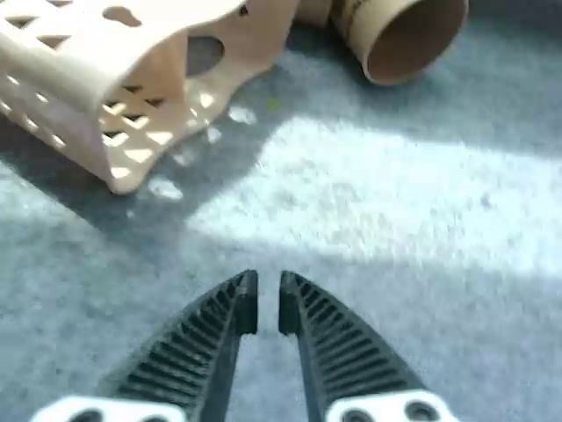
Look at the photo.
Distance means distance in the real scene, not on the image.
spatial distance the spot at pixel [274, 402] to the spot at pixel [529, 385]: 0.11 m
foreground pick, the spot at pixel [48, 185] vs the spot at pixel [514, 18]: The spot at pixel [48, 185]
estimated depth of the spot at pixel [362, 236]: 0.17 m
the spot at pixel [10, 364]/the spot at pixel [529, 385] farther from lens: The spot at pixel [529, 385]
the spot at pixel [274, 402] distance from lens: 0.15 m
measured distance the spot at pixel [48, 185] to the spot at pixel [514, 18]: 0.25 m
distance camera to the spot at pixel [104, 280]: 0.15 m
